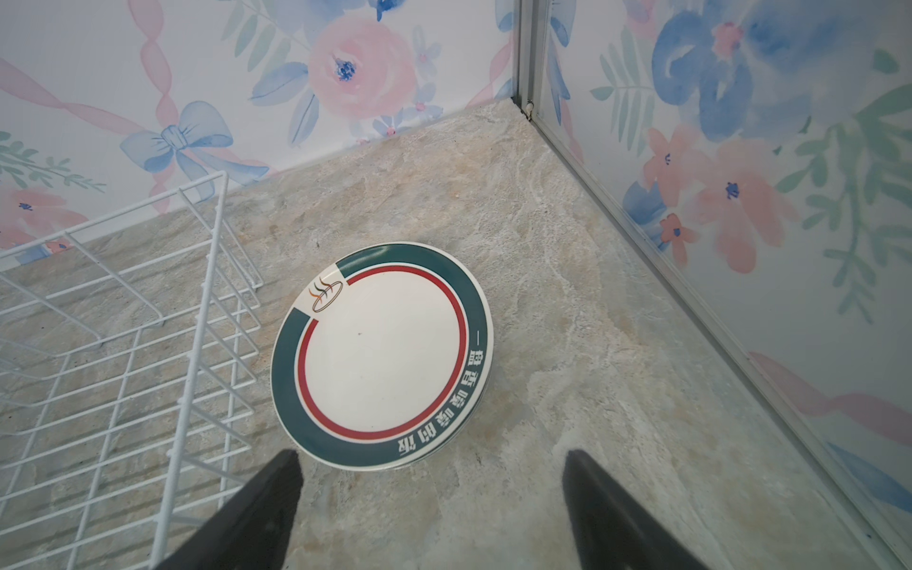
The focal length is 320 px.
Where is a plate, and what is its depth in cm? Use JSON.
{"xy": [384, 343], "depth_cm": 26.7}
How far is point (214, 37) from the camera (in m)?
0.381
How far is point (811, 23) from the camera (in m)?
0.181
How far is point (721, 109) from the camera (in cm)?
24.1
